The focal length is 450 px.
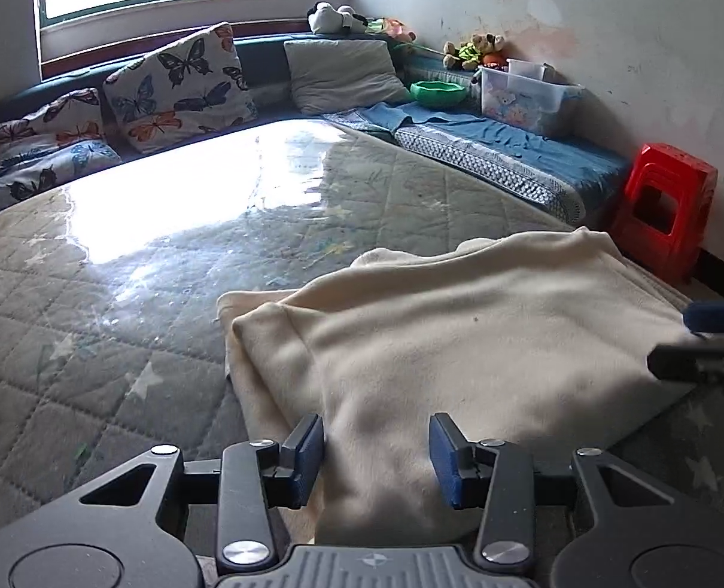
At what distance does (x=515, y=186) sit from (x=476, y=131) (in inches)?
17.93

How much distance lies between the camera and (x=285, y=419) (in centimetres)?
16.8

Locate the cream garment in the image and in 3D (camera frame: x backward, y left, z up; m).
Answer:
(470, 328), at (-0.194, -0.048, -0.015)

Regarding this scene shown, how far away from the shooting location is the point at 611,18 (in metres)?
1.45

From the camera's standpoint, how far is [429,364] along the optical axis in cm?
17.5

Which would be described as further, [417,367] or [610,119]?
[610,119]

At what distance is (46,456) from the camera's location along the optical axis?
165 millimetres

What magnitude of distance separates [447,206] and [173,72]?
68.40 inches

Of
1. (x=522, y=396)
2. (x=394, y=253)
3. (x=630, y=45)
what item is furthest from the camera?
(x=630, y=45)

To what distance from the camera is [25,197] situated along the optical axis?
3.979 ft

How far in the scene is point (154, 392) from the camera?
204mm

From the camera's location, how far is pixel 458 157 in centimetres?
152.8

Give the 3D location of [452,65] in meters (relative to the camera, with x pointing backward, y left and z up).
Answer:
(-2.097, -0.463, 1.207)

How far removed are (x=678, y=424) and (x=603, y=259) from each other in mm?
117

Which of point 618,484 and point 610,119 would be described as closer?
point 618,484

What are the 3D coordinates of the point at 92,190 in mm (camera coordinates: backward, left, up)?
(-428, 303, 120)

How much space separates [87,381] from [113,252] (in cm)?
14.5

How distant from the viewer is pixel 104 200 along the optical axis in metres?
0.40

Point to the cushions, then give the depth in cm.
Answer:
[177, 82], 163.1 cm
